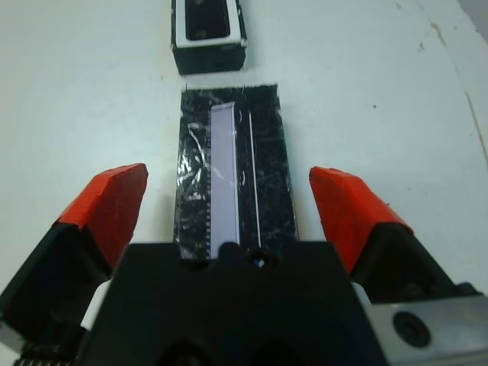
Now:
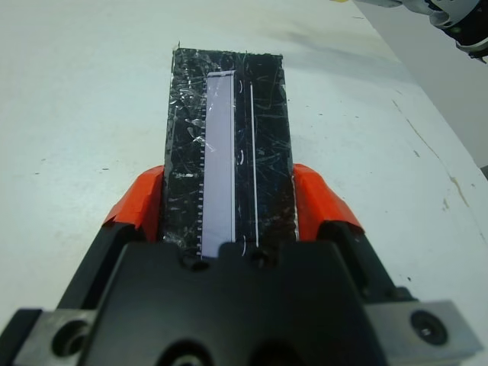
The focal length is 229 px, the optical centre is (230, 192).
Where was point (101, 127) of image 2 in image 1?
[96, 35]
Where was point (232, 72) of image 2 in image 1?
moved
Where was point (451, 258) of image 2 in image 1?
[420, 90]
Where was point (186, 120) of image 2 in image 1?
moved
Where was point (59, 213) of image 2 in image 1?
[84, 104]
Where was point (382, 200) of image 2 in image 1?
[359, 52]
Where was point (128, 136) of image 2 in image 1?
[121, 38]
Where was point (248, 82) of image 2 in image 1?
moved
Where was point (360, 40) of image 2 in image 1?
out of view
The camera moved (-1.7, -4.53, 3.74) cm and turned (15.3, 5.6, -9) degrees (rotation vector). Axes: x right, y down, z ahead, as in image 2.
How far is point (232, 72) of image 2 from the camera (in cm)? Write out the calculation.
Same point in image 1: it moved, so can't triangulate
Depth by eye ≈ 13.2 cm
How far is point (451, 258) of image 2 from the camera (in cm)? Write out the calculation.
Same point in image 1: (420, 90)
Lens distortion: small
Without the rotation = (420, 90) rotated by (-15.3, -5.6, 9) degrees = (383, 186)
Disparity in y = 186 − 258 = -72 px
Pixels from centre = 186 − 192 = -6 px
Depth = (focal length × move down − pixels from centre × move ahead) ÷ disparity = (229 × (-4.53) − (-6) × 3.74) ÷ (-72) = (-1037.37 − (-22.44)) ÷ (-72) = -1014.93 ÷ (-72) = 14.1 cm
